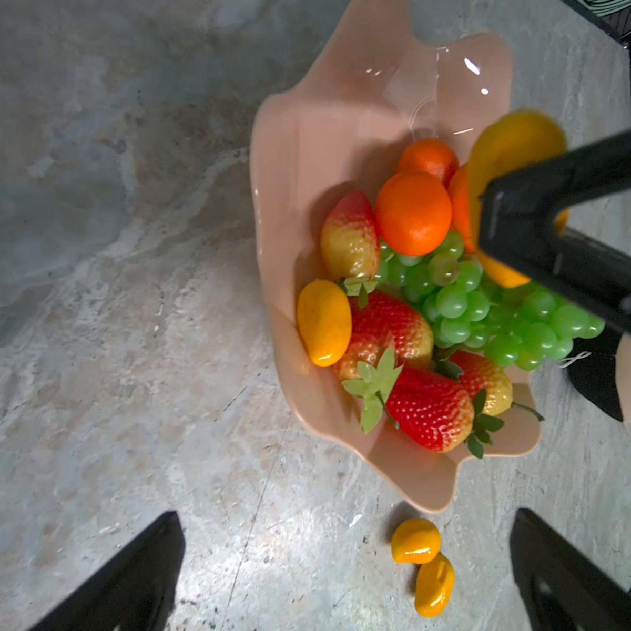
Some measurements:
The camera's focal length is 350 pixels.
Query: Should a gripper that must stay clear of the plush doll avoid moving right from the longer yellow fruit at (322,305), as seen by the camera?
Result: Yes
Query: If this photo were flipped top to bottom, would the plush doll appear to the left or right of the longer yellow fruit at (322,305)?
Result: Right
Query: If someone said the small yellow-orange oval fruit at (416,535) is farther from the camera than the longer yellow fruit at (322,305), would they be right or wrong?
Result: Right
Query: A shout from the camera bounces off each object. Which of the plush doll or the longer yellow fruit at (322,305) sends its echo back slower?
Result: The plush doll
